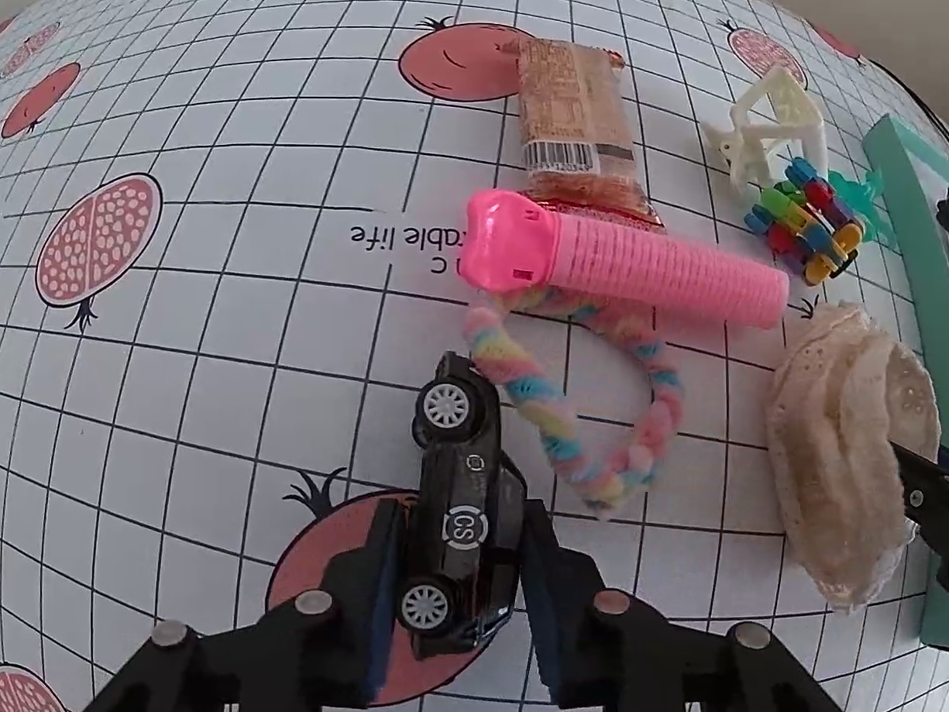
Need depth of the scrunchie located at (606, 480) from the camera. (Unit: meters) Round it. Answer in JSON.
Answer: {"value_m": 0.13}
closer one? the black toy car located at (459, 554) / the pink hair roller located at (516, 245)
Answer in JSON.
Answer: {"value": "black toy car"}
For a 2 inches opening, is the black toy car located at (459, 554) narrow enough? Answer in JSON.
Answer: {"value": true}
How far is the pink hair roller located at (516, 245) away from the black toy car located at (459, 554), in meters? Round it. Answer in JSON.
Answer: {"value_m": 0.08}
